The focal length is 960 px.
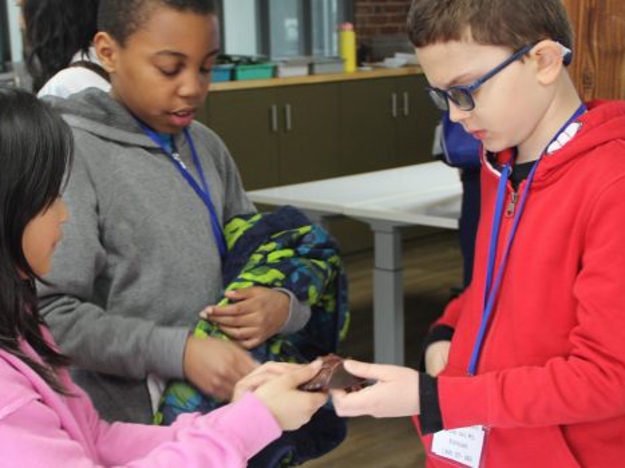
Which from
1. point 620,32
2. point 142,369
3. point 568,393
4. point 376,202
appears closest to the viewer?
point 568,393

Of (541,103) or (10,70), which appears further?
(10,70)

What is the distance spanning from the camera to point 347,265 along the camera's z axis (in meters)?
6.03

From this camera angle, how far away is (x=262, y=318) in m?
1.52

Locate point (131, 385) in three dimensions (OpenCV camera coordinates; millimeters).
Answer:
(-295, 248, 1559)

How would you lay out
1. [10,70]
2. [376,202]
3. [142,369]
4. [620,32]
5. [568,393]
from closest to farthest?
[568,393] < [142,369] < [620,32] < [376,202] < [10,70]

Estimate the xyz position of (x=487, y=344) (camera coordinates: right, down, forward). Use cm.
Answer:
(25, 15, 137)

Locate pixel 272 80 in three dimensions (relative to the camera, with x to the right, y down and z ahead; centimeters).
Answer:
(-24, -90, 566)

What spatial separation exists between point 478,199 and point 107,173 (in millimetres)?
1687

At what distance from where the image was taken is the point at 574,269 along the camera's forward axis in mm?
1251

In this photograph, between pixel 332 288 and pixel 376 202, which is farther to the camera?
pixel 376 202

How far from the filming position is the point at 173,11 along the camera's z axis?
1.56m

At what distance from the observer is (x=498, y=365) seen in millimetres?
1355

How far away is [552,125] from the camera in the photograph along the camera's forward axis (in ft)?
4.36

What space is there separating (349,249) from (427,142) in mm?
971

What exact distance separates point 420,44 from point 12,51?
4.49m

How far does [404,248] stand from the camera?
256 inches

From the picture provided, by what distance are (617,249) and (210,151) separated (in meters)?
0.81

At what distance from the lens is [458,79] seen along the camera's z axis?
51.0 inches

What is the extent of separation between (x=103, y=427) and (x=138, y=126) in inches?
20.4

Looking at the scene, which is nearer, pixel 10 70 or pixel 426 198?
pixel 426 198

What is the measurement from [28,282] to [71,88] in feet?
3.15

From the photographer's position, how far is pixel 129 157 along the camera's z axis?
1.57 meters
